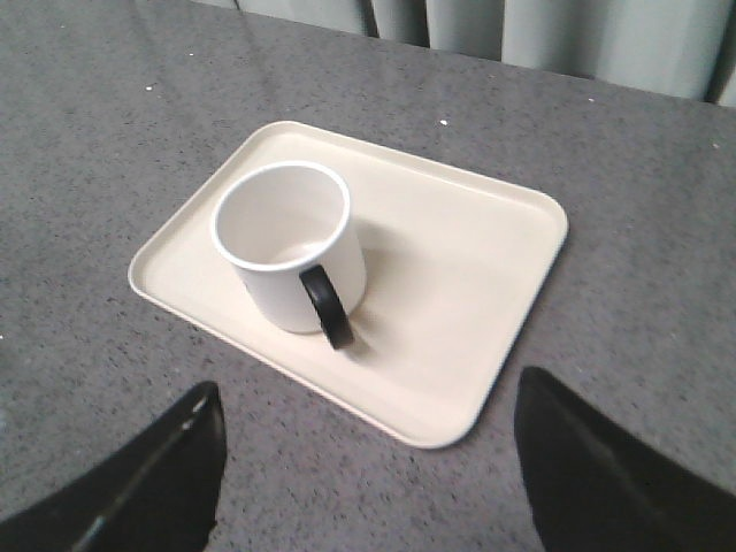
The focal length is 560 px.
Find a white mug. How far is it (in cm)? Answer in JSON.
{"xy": [282, 229], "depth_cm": 43.3}
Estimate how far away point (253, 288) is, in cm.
37.1
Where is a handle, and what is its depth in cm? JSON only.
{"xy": [323, 296], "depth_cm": 33.6}
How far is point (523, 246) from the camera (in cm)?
42.6
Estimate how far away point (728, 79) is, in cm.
48.0
